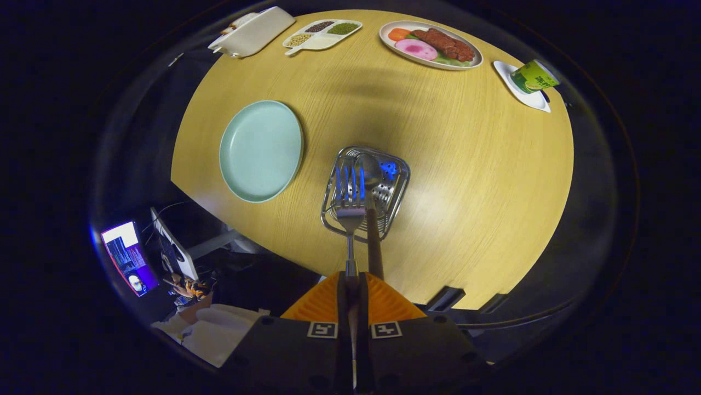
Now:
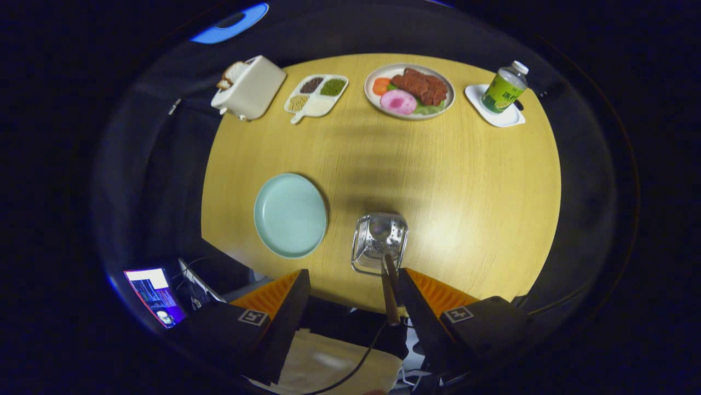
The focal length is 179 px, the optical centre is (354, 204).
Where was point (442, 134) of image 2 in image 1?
[462, 87]
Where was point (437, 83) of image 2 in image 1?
[464, 47]
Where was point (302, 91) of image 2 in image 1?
[307, 31]
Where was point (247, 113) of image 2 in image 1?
[241, 51]
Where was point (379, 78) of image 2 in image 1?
[399, 28]
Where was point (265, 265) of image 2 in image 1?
[225, 209]
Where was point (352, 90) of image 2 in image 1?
[364, 32]
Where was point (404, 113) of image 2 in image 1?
[422, 58]
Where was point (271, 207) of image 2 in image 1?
[240, 142]
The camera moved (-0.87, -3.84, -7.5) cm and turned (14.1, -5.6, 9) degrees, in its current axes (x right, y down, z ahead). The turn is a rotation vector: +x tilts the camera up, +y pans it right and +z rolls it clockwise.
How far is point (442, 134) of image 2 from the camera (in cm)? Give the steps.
Match in image 1: (462, 87)
Lens distortion: too large to triangulate
Depth ≈ 30.5 cm
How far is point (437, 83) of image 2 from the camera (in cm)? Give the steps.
Match in image 1: (464, 47)
Lens distortion: too large to triangulate
Depth ≈ 27.7 cm
